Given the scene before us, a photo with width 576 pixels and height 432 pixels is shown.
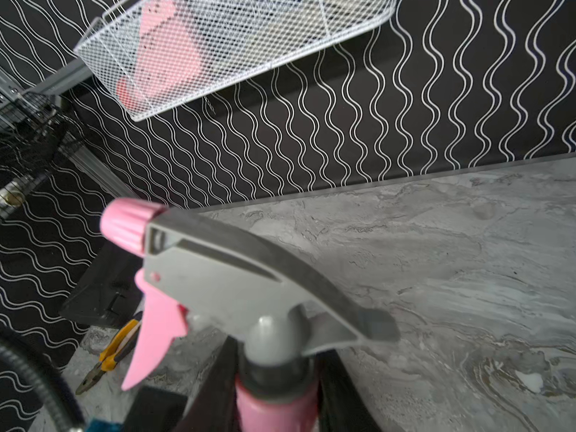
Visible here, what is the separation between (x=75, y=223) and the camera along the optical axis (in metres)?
0.633

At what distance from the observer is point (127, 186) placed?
741 mm

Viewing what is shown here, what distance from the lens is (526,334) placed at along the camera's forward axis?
297 millimetres

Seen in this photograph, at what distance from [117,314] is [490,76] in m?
0.800

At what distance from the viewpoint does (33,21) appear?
0.428 m

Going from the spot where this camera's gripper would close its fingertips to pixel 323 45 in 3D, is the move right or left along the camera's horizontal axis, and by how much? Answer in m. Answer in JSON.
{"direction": "right", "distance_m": 0.041}

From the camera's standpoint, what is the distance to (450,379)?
0.297 meters

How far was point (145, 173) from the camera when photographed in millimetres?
688

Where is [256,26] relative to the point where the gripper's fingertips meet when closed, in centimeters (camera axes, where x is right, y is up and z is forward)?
(-3.2, 24.2, 16.4)

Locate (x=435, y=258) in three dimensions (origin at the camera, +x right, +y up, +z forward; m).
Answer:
(0.230, -0.061, 0.387)

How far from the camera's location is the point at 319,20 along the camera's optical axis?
0.801 feet

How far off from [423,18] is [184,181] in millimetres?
618

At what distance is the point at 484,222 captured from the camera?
39.3 centimetres

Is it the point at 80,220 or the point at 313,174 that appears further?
the point at 80,220

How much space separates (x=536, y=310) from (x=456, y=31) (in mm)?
360

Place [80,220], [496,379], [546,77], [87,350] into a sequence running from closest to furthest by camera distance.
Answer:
[496,379] → [546,77] → [87,350] → [80,220]

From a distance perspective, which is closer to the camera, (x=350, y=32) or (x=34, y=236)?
(x=350, y=32)

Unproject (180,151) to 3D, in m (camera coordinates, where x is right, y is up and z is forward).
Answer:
(-0.277, 0.154, 0.607)

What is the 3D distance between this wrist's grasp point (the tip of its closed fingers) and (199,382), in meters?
0.399

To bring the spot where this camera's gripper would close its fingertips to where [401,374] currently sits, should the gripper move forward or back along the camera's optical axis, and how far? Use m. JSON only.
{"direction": "forward", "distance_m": 0.220}

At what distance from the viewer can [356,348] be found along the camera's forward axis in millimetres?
351

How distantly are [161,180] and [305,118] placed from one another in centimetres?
47.1

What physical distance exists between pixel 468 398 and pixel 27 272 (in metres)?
0.842

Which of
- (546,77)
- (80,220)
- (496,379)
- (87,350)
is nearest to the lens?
(496,379)

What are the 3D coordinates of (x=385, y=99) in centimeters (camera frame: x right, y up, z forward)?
(17.0, 19.2, 42.8)

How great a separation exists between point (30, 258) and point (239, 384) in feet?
2.464

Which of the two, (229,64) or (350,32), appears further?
(229,64)
